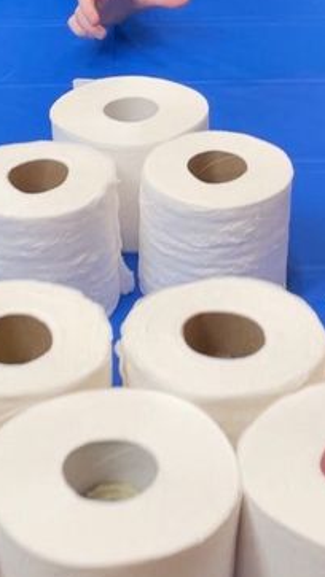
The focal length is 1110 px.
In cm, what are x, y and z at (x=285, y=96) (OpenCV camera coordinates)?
(13, -21, 118)

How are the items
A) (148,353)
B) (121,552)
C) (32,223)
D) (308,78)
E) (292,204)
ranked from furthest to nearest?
(308,78)
(292,204)
(32,223)
(148,353)
(121,552)

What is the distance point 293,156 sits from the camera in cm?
108

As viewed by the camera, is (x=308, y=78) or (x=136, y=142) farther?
(x=308, y=78)

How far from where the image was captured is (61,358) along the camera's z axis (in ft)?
2.14

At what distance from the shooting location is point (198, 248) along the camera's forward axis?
820 millimetres

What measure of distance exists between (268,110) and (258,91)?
1.8 inches

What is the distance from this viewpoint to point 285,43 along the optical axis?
1.29 meters

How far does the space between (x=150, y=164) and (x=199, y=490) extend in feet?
1.10

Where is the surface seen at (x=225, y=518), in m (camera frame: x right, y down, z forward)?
(0.03, 0.11, 0.56)

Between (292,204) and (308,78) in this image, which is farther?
(308,78)

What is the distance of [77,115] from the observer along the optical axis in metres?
0.94

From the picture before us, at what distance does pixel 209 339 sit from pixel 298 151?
419mm

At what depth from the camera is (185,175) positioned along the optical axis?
83 cm

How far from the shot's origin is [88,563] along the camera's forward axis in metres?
0.53

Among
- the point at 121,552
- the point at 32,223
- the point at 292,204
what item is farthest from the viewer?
the point at 292,204

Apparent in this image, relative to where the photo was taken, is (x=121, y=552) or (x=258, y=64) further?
(x=258, y=64)

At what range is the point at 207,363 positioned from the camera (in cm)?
65

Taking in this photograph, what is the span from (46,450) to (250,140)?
368 mm

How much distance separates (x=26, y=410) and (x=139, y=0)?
0.75 m

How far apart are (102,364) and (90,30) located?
679 mm

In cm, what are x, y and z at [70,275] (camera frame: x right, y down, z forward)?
(-7, -1, 82)

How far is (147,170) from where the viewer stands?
2.74 ft
